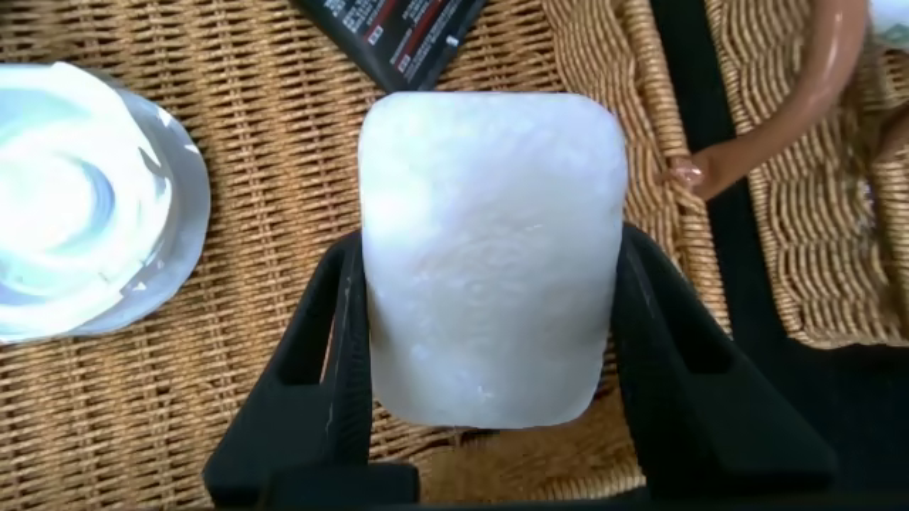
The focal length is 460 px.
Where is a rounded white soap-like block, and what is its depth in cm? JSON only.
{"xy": [493, 169], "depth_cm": 10.1}
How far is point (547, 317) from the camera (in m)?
0.111
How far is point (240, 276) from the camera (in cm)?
19.9
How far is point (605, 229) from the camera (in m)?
0.106
